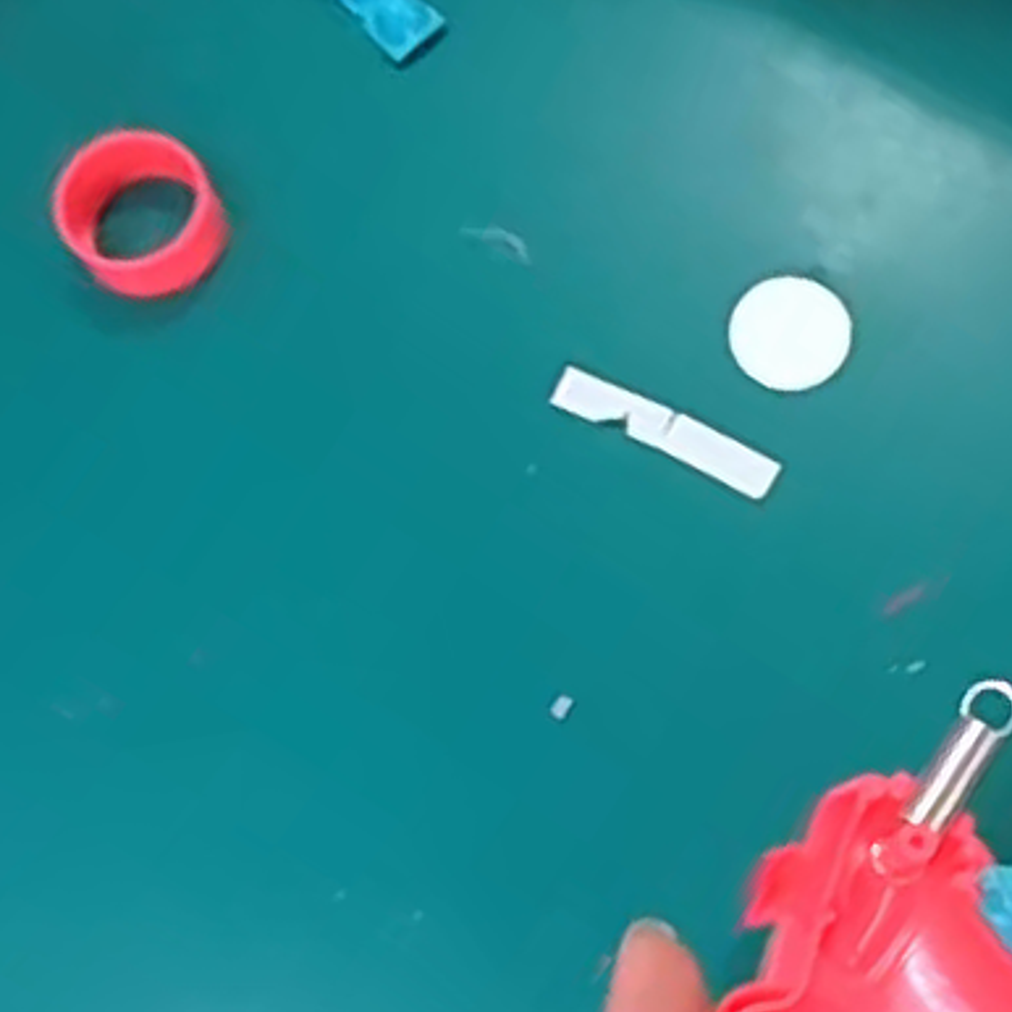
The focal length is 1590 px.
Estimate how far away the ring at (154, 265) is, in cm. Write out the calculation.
Edge pixels: (51, 217), (227, 217)
Actual size: about 3.0 cm
Size in the image = 227 - 51 = 176 px
Distance = focal length * actual size / size in the image = 1590 * 3.0 / 176 = 27.1 cm
